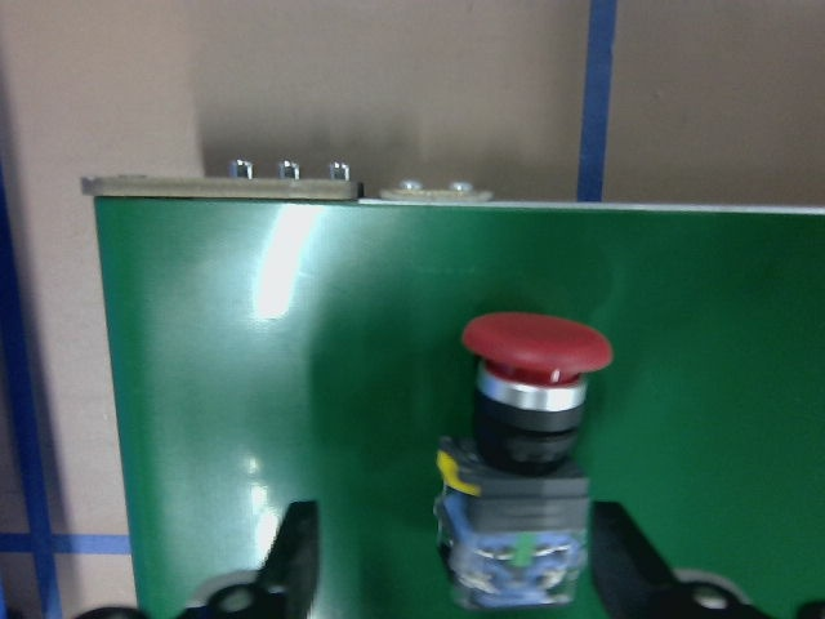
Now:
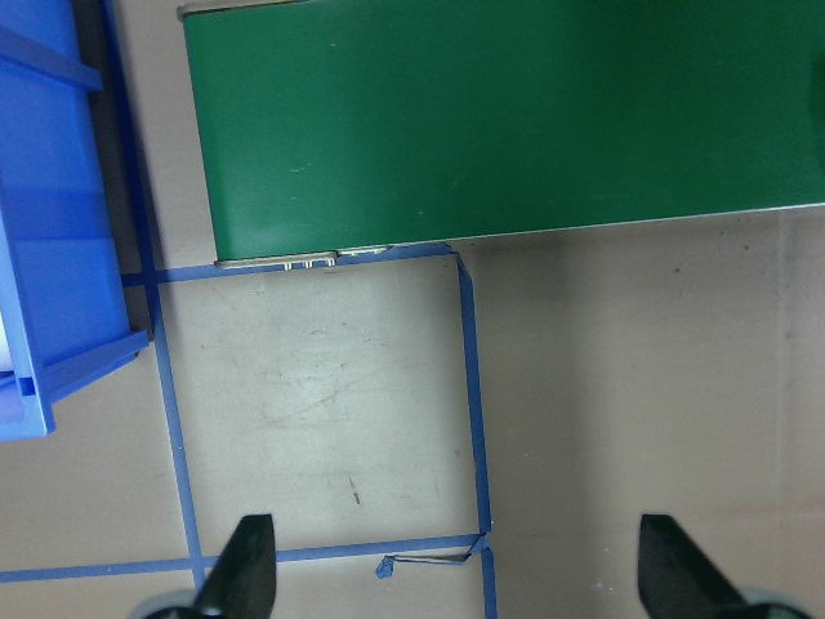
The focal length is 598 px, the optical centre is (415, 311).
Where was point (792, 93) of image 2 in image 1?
out of view
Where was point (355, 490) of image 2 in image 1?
out of view
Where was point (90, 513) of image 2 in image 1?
out of view
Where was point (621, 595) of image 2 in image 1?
out of view
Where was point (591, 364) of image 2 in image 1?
out of view
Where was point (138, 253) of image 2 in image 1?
[24, 504]
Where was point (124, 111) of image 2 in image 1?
[9, 280]
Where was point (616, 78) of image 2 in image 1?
out of view
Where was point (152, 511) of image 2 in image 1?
out of view
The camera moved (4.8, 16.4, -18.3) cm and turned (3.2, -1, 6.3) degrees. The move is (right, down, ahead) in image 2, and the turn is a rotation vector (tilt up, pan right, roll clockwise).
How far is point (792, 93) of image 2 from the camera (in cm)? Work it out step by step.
In image 1: out of view, so can't triangulate
Estimated depth ≈ 36.2 cm
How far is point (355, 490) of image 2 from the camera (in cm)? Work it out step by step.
In image 1: out of view, so can't triangulate
Estimated depth ≈ 47.9 cm
